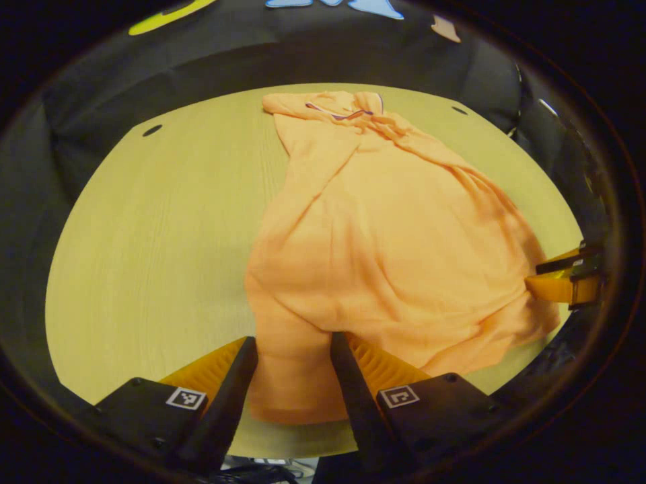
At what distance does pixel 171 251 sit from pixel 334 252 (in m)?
0.156

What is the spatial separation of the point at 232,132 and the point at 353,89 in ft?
1.341

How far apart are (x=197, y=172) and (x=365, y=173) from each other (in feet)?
0.696

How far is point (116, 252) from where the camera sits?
165mm

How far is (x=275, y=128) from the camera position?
0.293 meters

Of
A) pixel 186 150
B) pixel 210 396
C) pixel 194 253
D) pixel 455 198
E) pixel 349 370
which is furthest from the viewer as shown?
pixel 186 150

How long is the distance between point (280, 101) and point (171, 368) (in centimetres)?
45.2

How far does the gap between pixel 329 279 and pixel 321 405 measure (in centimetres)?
11.1

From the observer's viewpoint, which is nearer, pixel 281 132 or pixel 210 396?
pixel 210 396

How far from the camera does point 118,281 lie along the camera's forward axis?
147mm

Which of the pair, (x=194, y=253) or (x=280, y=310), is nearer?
(x=280, y=310)

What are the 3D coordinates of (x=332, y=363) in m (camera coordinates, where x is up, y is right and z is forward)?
(-0.090, 0.009, 0.120)

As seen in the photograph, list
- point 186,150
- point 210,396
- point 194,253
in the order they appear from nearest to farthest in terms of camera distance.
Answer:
point 210,396 → point 194,253 → point 186,150

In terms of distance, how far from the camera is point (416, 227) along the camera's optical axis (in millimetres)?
193

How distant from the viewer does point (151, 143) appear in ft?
0.989

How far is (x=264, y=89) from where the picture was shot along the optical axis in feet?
1.474

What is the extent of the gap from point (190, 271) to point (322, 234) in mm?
123

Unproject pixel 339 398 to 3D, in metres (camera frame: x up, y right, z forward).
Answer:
(-0.124, 0.017, 0.114)

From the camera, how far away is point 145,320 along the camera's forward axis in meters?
0.132

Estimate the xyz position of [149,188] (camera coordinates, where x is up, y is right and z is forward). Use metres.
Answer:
(0.089, -0.239, 0.221)

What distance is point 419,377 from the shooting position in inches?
3.11

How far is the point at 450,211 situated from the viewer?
20.9cm

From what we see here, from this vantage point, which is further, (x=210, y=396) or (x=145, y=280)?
(x=145, y=280)
